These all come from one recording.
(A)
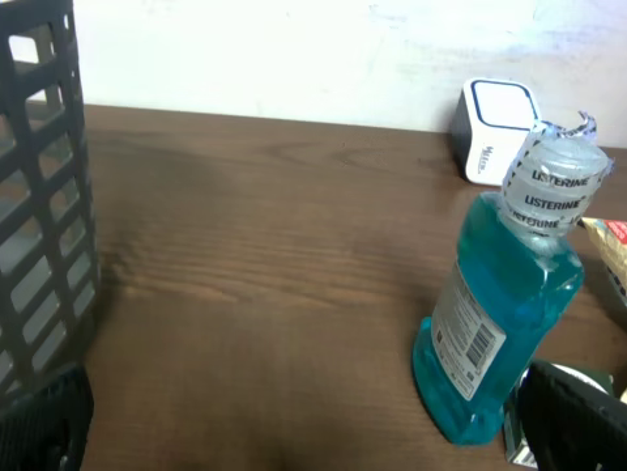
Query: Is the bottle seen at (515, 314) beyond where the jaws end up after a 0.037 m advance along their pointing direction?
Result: yes
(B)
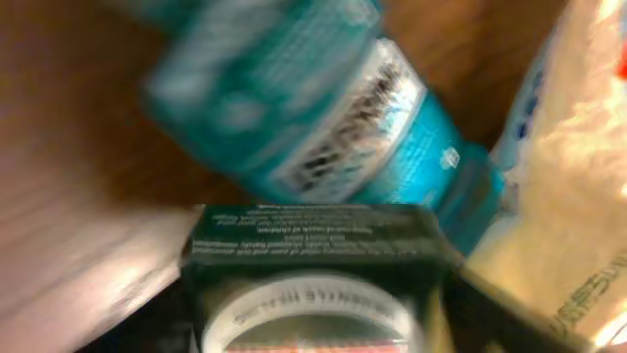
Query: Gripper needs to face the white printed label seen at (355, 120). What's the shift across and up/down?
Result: 0.013 m to the right / 0.046 m up
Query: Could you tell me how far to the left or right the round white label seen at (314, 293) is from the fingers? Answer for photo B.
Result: 0.001 m to the right
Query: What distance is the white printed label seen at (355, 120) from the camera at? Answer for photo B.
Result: roughly 0.096 m
